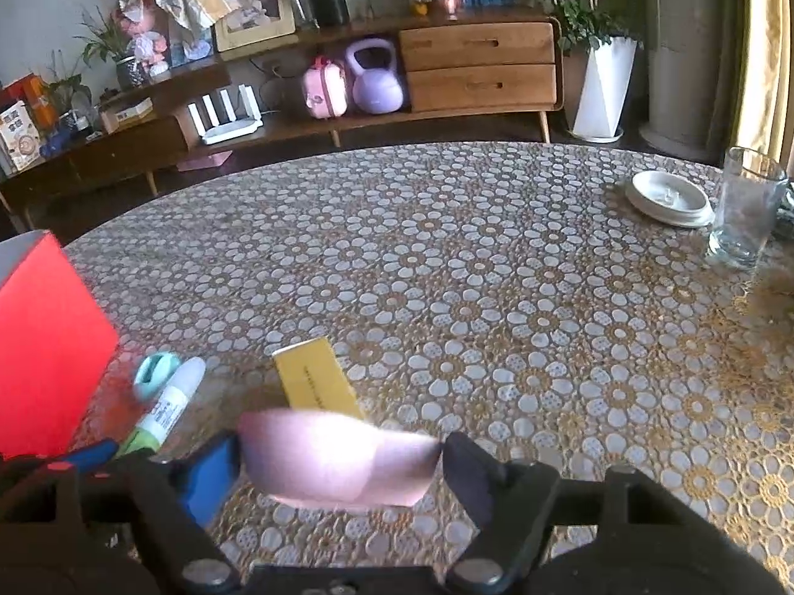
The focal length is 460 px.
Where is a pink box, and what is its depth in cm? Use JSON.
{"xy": [335, 459], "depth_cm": 12.1}
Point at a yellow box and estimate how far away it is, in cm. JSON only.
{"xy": [317, 383], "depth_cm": 21.9}
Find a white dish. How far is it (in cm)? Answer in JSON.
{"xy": [666, 196], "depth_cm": 30.9}
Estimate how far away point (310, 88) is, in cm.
139.3
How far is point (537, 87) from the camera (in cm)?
125.0
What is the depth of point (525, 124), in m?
1.528
